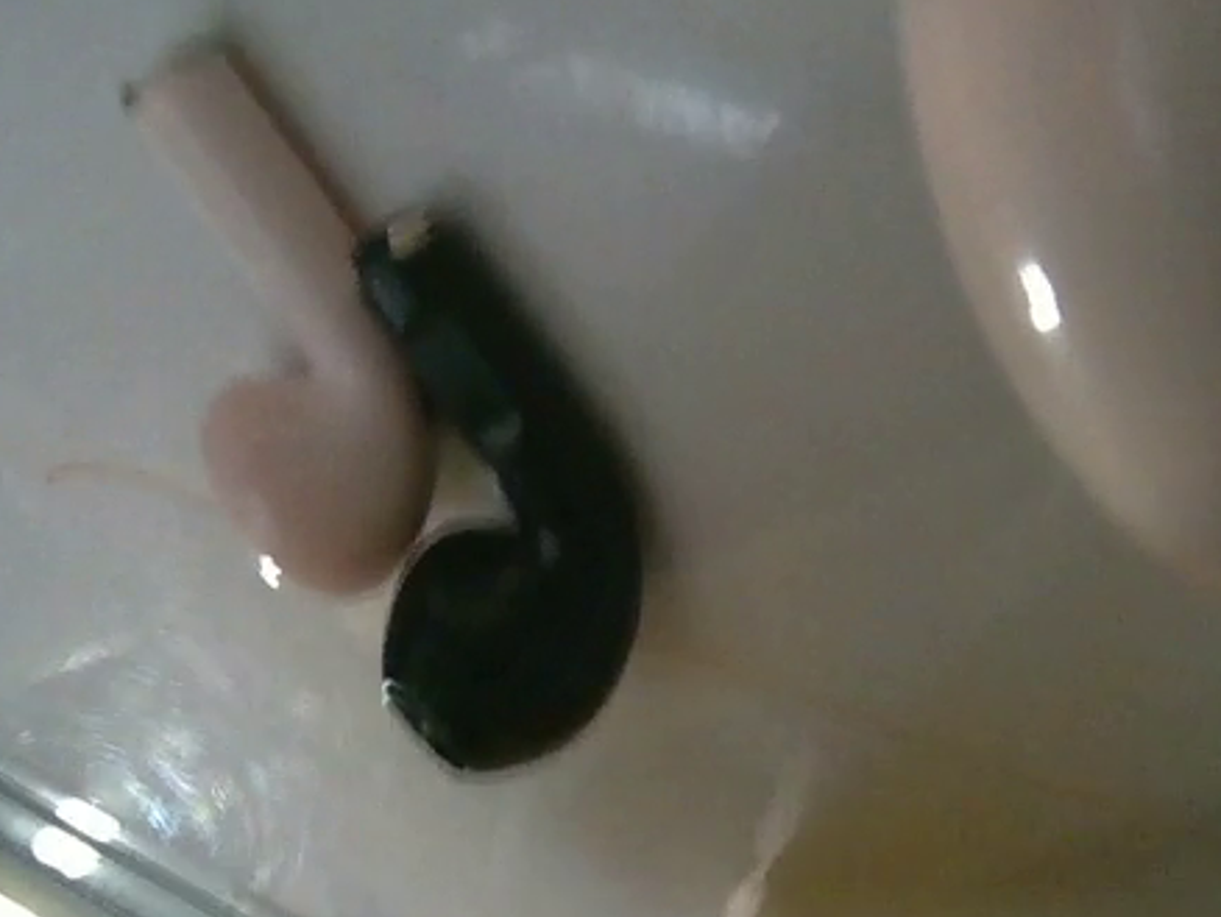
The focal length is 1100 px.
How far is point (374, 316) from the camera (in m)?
0.062
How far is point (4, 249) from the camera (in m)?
0.080
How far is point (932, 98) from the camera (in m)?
0.044
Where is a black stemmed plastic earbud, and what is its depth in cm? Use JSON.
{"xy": [514, 583], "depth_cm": 6.5}
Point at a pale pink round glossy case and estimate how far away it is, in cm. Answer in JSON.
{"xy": [1200, 291], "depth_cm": 4.4}
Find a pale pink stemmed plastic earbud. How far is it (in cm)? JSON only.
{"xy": [308, 402], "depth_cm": 6.7}
